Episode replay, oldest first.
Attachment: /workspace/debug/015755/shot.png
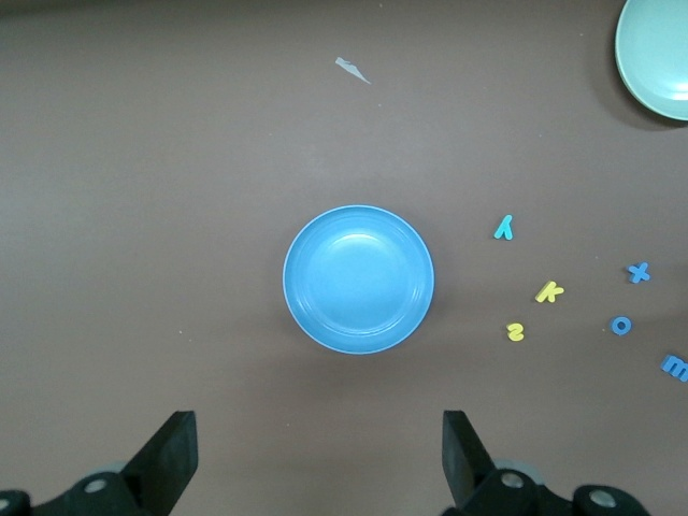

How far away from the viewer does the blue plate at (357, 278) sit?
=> roughly 56.5 cm
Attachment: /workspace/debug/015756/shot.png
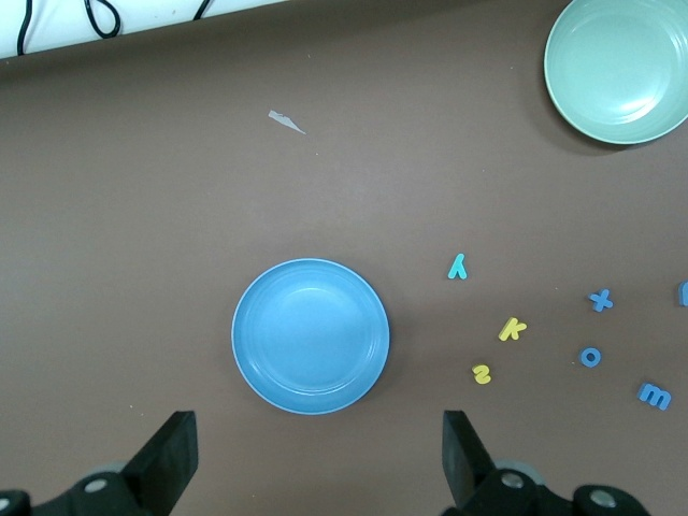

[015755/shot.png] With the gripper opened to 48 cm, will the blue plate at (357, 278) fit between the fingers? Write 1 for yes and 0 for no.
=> 1
